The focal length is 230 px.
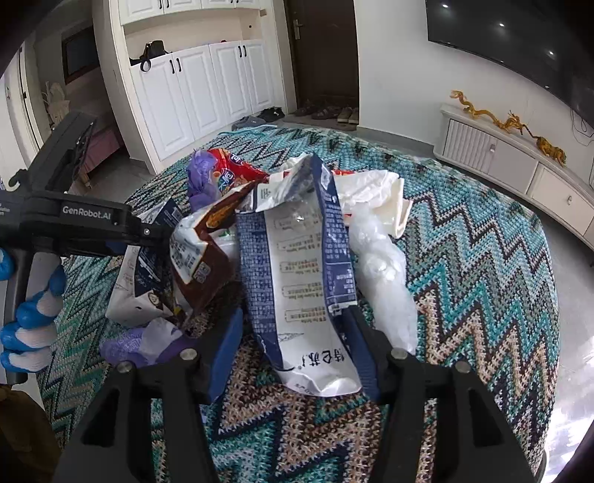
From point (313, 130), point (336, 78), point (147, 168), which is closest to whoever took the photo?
point (313, 130)

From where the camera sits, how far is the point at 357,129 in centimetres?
150.7

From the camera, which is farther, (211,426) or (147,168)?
(147,168)

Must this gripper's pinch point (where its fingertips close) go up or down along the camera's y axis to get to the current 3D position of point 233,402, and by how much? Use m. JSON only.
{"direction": "down", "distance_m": 0.055}

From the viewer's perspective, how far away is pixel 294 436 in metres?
0.10

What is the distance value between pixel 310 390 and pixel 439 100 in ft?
5.14

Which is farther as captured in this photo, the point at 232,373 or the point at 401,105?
the point at 401,105

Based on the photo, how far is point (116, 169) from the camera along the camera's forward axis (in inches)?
77.64

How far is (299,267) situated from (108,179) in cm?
290.1

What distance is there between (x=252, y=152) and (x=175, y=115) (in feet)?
5.31

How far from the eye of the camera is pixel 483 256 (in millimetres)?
160

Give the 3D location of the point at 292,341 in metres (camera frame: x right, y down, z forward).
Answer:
(-0.001, 0.047, 0.111)

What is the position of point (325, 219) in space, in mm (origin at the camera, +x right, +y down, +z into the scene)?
(15, -15, 112)

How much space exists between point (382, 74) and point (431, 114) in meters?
0.41

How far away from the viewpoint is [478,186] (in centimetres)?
21.9

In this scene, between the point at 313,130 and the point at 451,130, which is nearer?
the point at 313,130

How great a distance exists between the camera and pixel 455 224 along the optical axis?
0.19m

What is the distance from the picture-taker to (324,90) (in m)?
1.92

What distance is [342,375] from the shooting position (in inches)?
4.05

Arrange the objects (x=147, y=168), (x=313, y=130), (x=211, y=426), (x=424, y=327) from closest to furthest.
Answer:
(x=211, y=426)
(x=424, y=327)
(x=313, y=130)
(x=147, y=168)

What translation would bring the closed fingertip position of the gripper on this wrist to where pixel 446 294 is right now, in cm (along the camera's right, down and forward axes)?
(11.6, -0.3, 1.5)

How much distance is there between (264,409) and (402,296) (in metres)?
0.10

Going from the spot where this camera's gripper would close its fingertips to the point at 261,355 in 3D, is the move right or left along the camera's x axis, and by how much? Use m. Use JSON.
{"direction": "left", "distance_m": 0.022}

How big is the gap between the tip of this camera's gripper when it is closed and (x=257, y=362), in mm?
41

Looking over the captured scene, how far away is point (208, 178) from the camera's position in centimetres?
18.6

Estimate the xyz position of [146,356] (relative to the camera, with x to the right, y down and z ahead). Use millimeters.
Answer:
(-84, 61, 100)

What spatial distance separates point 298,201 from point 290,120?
7.322 ft
